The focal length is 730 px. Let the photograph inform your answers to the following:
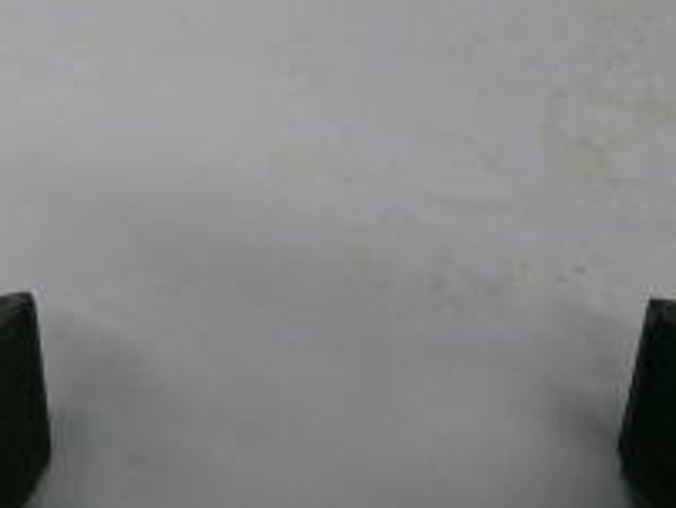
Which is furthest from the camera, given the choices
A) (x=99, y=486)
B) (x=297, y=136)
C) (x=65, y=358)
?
(x=297, y=136)

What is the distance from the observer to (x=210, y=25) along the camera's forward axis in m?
0.153

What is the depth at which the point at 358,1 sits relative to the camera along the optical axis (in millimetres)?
157

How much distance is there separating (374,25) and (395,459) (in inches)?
3.53

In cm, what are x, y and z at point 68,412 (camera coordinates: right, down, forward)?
(-4.2, 2.4, 10.8)

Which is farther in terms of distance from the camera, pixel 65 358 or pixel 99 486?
pixel 65 358

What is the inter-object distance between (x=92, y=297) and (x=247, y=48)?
0.061 m

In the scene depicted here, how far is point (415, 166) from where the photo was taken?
0.140 m

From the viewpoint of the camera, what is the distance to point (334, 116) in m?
0.144

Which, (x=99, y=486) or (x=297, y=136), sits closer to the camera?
(x=99, y=486)

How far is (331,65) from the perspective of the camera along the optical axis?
15.0 cm

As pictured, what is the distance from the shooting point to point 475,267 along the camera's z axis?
131mm

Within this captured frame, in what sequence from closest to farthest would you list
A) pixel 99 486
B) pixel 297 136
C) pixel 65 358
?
1. pixel 99 486
2. pixel 65 358
3. pixel 297 136

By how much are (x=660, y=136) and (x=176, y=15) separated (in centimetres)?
9.9

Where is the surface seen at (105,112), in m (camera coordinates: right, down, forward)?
(-0.045, -0.027, 0.141)

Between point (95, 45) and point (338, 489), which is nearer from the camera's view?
point (338, 489)

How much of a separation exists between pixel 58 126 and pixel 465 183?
7.8cm

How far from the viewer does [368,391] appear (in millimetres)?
119

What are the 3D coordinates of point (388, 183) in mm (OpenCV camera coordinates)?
(9, -13, 138)

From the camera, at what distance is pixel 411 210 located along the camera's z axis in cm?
13.6

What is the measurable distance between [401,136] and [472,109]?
1.6 centimetres

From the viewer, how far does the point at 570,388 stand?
0.122 metres

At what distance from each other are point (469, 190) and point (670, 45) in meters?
0.057
